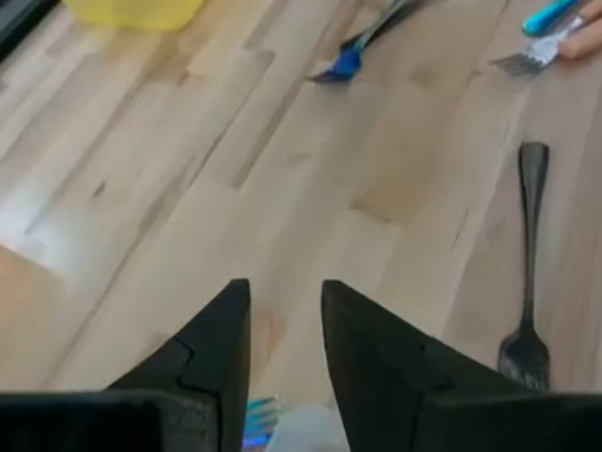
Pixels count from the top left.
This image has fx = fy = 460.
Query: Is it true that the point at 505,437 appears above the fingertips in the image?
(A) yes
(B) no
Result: B
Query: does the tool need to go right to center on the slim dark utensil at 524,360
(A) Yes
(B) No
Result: A
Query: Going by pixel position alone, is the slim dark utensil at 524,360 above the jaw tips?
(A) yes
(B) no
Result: B
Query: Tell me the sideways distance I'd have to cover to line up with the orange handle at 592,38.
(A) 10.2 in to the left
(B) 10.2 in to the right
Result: B
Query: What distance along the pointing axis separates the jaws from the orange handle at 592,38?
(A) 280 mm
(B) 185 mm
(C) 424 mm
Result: A
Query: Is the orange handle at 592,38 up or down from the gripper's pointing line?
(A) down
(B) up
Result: B
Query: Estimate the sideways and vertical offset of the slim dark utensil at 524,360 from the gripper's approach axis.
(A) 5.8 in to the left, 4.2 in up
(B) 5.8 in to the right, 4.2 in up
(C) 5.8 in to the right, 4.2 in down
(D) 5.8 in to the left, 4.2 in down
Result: C
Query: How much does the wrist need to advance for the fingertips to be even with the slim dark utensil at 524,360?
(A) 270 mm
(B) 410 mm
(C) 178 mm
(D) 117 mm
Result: D
